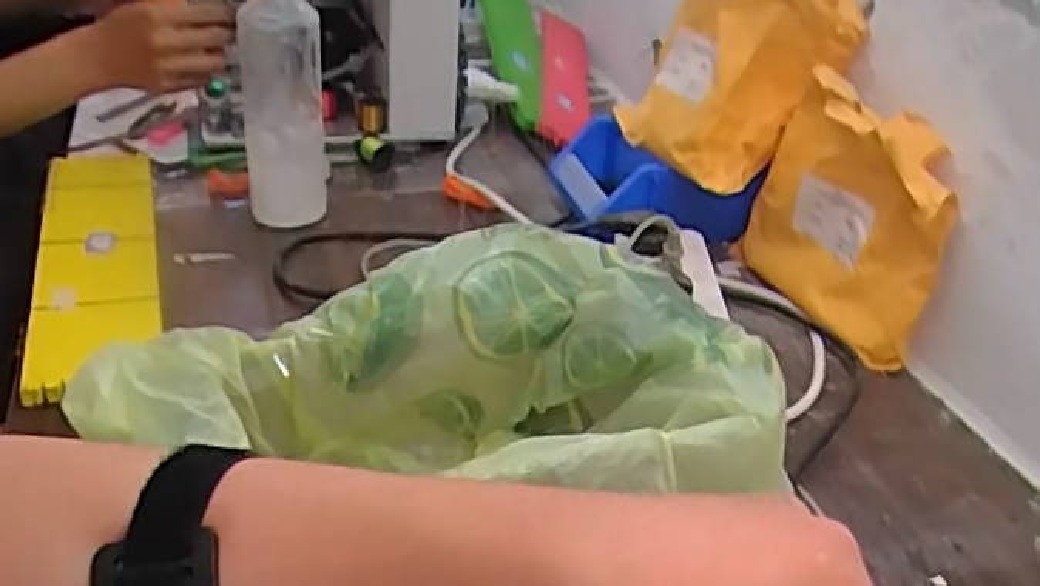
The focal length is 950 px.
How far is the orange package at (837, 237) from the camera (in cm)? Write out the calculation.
Edges: (904, 110), (816, 321)
Real span: about 17.3 cm
Span in the image = sqrt((904 - 816)^2 + (321 - 110)^2) = 229 px
Distance = focal length * real span / span in the image = 950 * 17.3 / 229 = 71.8 cm
